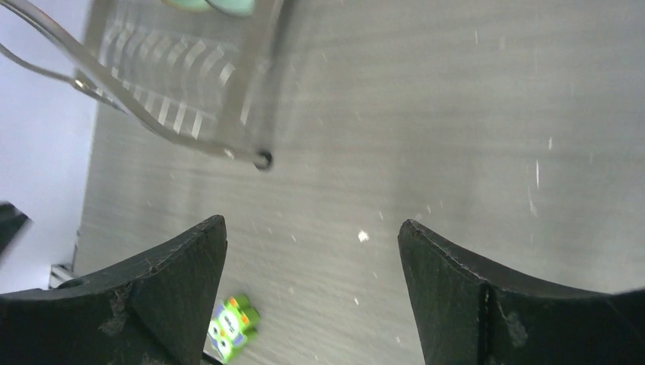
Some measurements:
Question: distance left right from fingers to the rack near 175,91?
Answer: 20.7 cm to the left

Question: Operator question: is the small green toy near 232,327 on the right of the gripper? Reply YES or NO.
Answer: NO

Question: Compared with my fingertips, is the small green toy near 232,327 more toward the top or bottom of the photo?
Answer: bottom

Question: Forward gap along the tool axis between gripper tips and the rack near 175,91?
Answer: 33.6 cm

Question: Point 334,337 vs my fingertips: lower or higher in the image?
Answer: lower

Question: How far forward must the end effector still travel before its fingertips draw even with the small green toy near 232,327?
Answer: 3.5 cm

